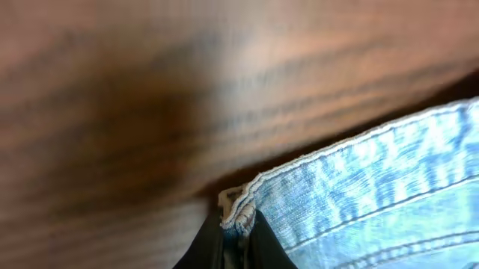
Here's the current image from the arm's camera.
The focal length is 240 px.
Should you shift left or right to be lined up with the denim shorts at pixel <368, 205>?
right
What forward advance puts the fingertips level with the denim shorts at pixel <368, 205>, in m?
0.027
